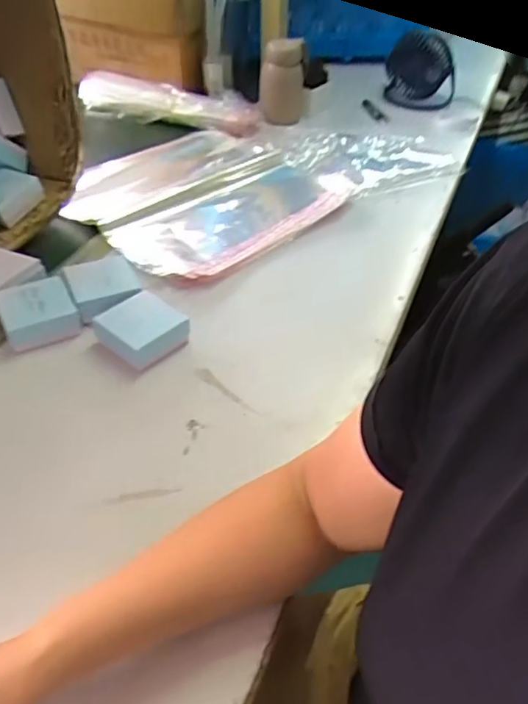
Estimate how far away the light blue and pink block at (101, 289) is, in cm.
68.9
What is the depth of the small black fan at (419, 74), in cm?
123.5
